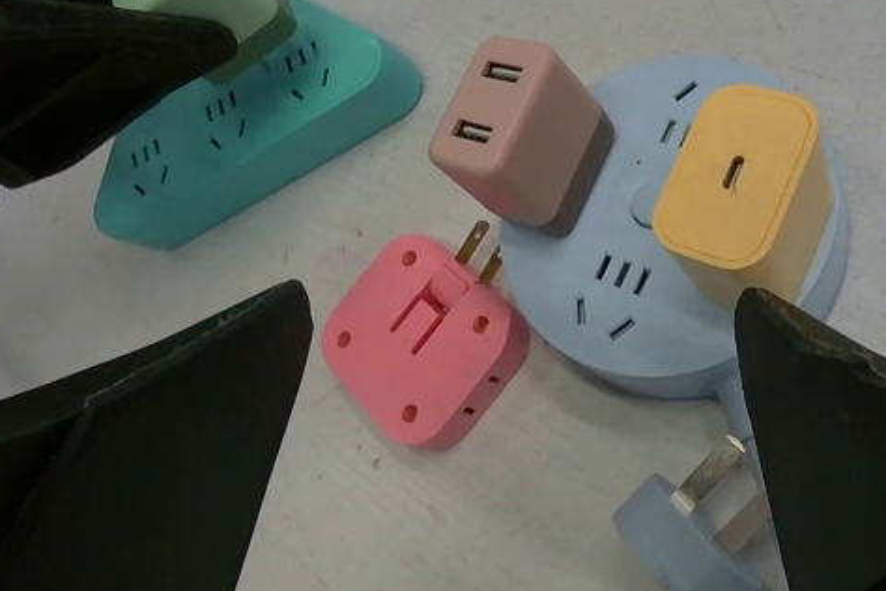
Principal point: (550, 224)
In inches, what are the coordinates of the pink plug in a camera-aligned frame (x right, y down, z forward) whose origin is the gripper's fingertip point?

-1.4, 0.9, 3.7

